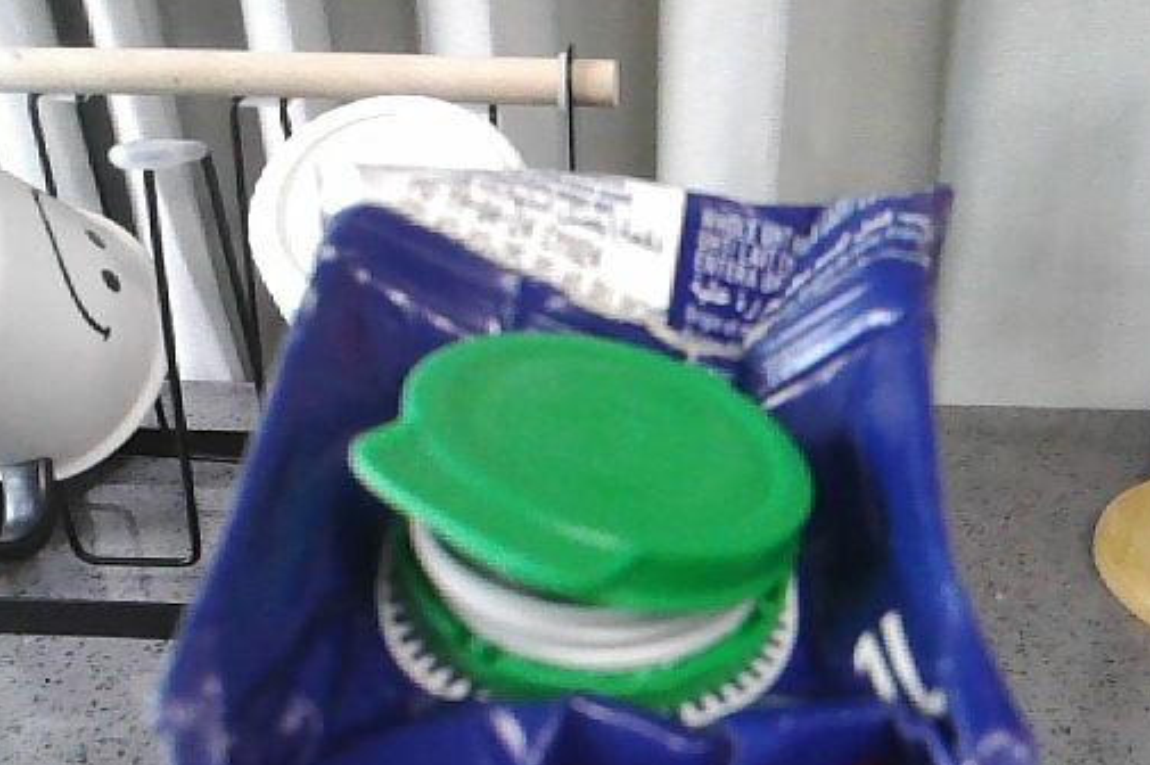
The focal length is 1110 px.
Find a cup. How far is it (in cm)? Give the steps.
Location: (55, 365)
Endpoints: (53, 199), (53, 470)
Size in the image = 470 - 199 = 271 px
Physical size ≈ 8.4 cm
Depth = focal length × physical size / size in the image = 1110 × 8.4 / 271 = 34.4 cm
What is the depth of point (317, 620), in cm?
7.0
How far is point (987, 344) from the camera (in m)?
0.541
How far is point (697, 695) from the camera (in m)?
0.076
